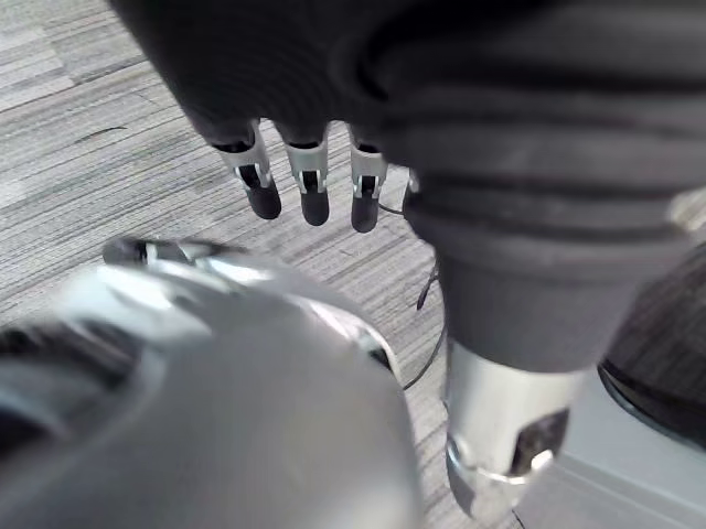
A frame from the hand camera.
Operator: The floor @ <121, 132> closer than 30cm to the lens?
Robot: No
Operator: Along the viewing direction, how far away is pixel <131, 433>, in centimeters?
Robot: 13.9cm
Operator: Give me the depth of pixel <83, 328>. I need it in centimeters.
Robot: 15.3cm
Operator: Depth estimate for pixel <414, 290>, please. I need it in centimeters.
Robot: 61.0cm
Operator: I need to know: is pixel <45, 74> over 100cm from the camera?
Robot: No
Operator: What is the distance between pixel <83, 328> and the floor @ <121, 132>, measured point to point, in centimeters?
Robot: 51.3cm
